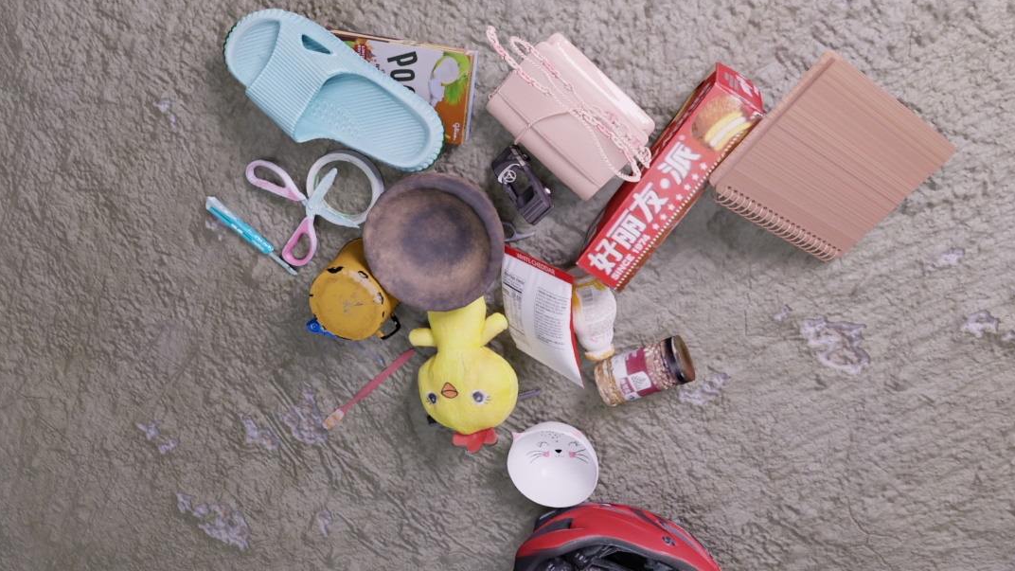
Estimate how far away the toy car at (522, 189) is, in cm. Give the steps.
Edges: (501, 151), (544, 217)
Real size: about 8.8 cm
Apparent size = sqrt((544 - 501)^2 + (217 - 151)^2) = 79 px
Focal length: about 870 px
Depth = focal length * real size / apparent size = 870 * 8.8 / 79 = 96.9 cm
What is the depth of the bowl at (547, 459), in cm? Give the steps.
Edges: (507, 466), (599, 466)
Real size: about 11.7 cm
Apparent size = 599 - 507 = 92 px
Depth = focal length * real size / apparent size = 870 * 11.7 / 92 = 110.6 cm
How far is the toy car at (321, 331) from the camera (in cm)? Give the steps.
Edges: (308, 321), (385, 365)
Real size: about 11.6 cm
Apparent size = sqrt((385 - 308)^2 + (365 - 321)^2) = 89 px
Depth = focal length * real size / apparent size = 870 * 11.6 / 89 = 113.4 cm
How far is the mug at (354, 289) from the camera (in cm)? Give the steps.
Edges: (342, 246), (394, 333)
Real size: about 12.4 cm
Apparent size = sqrt((394 - 342)^2 + (333 - 246)^2) = 101 px
Depth = focal length * real size / apparent size = 870 * 12.4 / 101 = 106.8 cm
